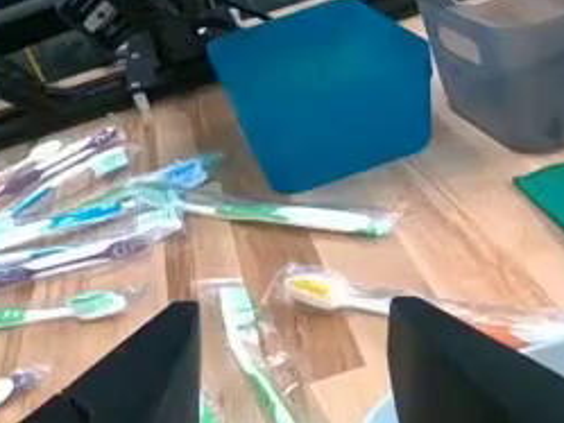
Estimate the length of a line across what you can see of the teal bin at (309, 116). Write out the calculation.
Physical size ≈ 12.6 cm
Opposite edges: (238, 122), (429, 58)
Size in pixels = √((429 - 238)² + (122 - 58)²) = 201 px
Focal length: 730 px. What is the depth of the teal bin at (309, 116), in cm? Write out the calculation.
Depth = focal length · physical size / size in pixels = 730 · 12.6 / 201 = 45.8 cm
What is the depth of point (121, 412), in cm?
6.9
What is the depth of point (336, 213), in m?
0.43
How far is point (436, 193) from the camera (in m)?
0.42
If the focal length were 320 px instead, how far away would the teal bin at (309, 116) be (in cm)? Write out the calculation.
Depth = focal length · physical size / size in pixels = 320 · 12.6 / 201 = 20.1 cm
